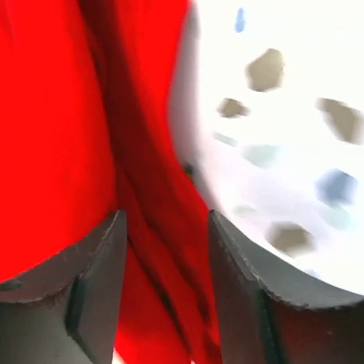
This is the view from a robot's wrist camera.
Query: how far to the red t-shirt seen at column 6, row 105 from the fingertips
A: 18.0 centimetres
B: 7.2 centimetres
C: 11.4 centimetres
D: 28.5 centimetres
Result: C
